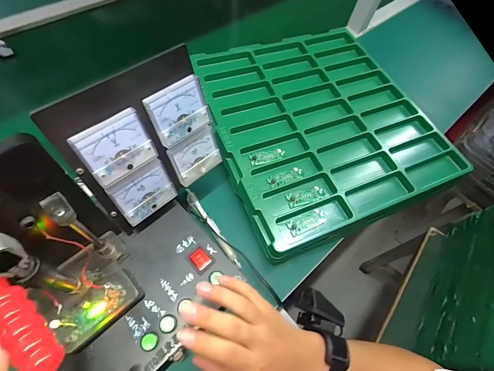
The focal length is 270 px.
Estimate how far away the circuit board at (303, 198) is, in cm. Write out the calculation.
Opposite edges: (287, 201), (324, 191)
True size across the line of sight ≈ 5.8 cm
Apparent size = √((324 − 287)² + (201 − 191)²) = 38 px
Depth = focal length × true size ÷ apparent size = 270 × 5.8 ÷ 38 = 41.2 cm
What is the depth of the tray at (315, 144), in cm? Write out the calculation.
Opposite edges: (264, 253), (469, 162)
True size across the line of sight ≈ 40.6 cm
Apparent size = √((469 − 264)² + (253 − 162)²) = 224 px
Depth = focal length × true size ÷ apparent size = 270 × 40.6 ÷ 224 = 48.9 cm
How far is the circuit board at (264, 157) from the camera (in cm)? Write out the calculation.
Opposite edges: (250, 160), (285, 153)
True size across the line of sight ≈ 5.8 cm
Apparent size = √((285 − 250)² + (160 − 153)²) = 36 px
Depth = focal length × true size ÷ apparent size = 270 × 5.8 ÷ 36 = 43.5 cm
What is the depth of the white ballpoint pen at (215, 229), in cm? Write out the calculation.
Opposite edges: (185, 190), (240, 269)
True size across the line of sight ≈ 14.2 cm
Apparent size = √((240 − 185)² + (269 − 190)²) = 96 px
Depth = focal length × true size ÷ apparent size = 270 × 14.2 ÷ 96 = 39.9 cm
